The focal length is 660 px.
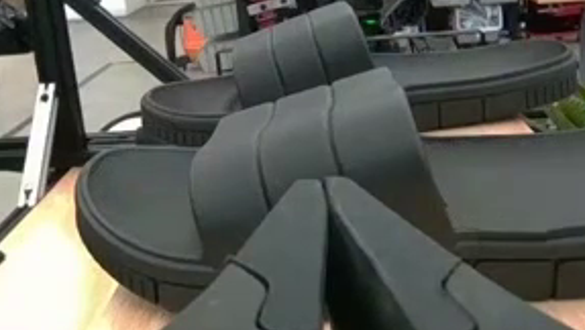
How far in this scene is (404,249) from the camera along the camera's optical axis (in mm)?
79

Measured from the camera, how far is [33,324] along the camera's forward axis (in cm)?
50.1

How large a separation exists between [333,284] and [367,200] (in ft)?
0.042

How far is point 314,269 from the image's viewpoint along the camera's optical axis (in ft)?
0.243

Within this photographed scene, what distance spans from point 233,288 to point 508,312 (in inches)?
1.06

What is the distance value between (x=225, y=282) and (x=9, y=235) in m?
0.638

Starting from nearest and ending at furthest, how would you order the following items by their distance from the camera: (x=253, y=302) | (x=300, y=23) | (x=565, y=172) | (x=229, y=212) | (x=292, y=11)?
(x=253, y=302)
(x=229, y=212)
(x=565, y=172)
(x=300, y=23)
(x=292, y=11)

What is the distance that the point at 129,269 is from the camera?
261 mm

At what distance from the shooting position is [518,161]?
291 mm

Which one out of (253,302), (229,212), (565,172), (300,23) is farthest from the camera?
(300,23)

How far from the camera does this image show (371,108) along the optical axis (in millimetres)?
238

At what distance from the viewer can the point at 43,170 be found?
0.728m

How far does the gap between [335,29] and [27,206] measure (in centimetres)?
47.2

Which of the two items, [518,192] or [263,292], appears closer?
[263,292]

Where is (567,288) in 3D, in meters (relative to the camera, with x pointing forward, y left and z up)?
(0.246, -0.097, -0.043)

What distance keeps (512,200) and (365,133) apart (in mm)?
71

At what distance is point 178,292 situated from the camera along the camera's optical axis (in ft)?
0.826

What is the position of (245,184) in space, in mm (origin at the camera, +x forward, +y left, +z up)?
(232, 17, -6)

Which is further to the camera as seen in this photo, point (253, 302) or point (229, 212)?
point (229, 212)

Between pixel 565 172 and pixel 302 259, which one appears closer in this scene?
pixel 302 259

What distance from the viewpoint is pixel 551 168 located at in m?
0.284

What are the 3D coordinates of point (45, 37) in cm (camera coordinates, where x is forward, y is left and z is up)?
(72.9, 28.2, 14.5)

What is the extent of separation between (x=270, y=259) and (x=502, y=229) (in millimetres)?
189
